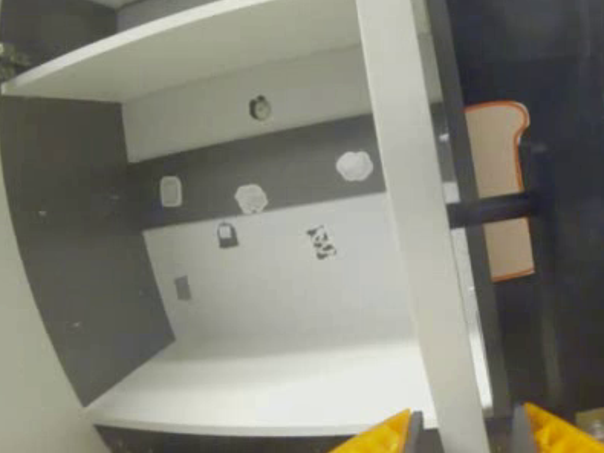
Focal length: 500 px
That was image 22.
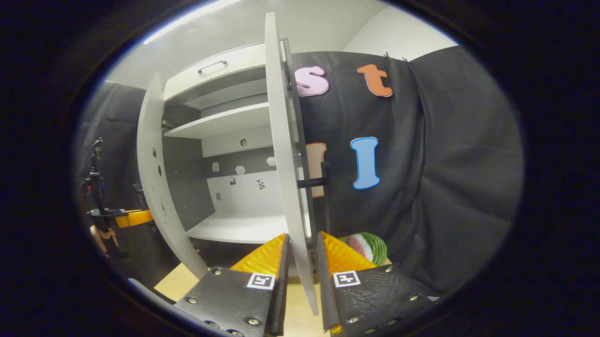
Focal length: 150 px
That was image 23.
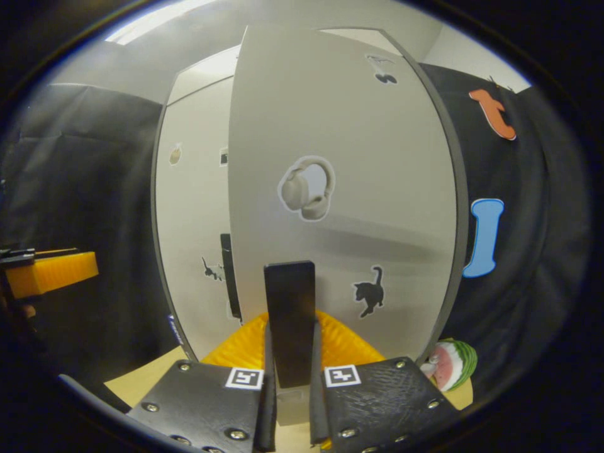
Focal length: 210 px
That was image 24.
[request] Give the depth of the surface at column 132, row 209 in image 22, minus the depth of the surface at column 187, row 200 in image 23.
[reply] 26.3 cm.
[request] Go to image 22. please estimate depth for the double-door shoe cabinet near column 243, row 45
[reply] 53.5 cm.
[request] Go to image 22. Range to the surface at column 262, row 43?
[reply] 53.9 cm.
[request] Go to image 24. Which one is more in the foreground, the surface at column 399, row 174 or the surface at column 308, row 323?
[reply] The surface at column 308, row 323.
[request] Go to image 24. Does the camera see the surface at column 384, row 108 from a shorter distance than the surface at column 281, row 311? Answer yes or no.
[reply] No.
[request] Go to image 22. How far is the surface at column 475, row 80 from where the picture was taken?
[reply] 58.1 cm.
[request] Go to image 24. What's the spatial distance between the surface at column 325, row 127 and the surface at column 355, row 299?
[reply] 15.1 cm.
